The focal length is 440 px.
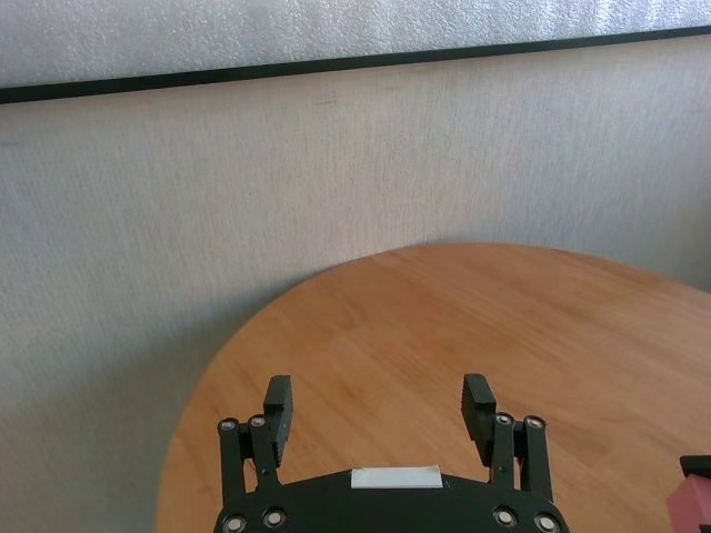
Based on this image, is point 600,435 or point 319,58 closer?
point 600,435

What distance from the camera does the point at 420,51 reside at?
0.462m

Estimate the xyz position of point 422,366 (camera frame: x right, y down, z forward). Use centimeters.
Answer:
(6.9, 9.1, 41.4)

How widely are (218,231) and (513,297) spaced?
0.346 metres

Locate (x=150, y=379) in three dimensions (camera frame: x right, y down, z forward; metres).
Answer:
(-0.253, 0.137, 0.549)

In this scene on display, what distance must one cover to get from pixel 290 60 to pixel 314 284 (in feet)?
0.830

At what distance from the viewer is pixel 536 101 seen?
58.4cm

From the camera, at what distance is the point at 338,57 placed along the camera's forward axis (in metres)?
0.432

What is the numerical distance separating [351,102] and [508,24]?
19.9 centimetres

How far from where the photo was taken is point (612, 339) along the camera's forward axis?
1.425 feet

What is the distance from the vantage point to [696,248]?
0.960 metres

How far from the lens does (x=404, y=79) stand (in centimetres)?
49.4

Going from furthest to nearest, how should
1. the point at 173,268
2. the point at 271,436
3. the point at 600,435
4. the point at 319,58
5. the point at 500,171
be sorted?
the point at 500,171 > the point at 173,268 > the point at 319,58 > the point at 600,435 > the point at 271,436

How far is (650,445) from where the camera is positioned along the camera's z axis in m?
0.331

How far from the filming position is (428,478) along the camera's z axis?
0.352ft

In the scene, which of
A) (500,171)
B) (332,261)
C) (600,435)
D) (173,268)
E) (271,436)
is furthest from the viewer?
(500,171)

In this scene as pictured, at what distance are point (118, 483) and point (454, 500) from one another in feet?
2.170

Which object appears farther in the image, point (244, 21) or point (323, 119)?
point (323, 119)

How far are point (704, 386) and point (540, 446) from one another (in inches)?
13.90

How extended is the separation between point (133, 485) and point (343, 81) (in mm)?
614

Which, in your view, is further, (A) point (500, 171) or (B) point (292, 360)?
(A) point (500, 171)

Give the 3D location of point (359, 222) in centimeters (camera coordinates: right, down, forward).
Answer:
(1.2, -6.3, 56.4)

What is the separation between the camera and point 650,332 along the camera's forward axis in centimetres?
44.0
